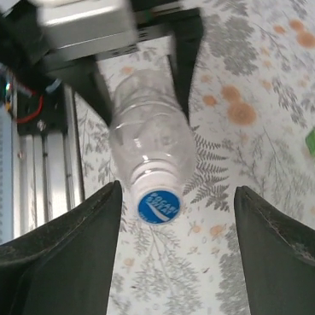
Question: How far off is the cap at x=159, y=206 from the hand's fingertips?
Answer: About 43 mm.

